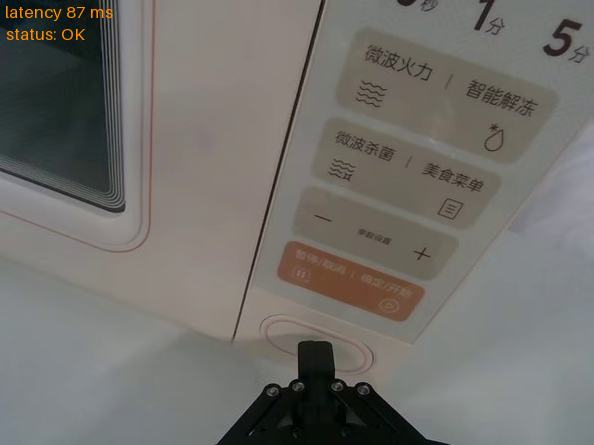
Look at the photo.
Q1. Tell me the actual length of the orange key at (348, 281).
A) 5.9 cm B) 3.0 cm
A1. A

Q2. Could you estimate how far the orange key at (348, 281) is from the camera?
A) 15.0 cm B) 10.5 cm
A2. A

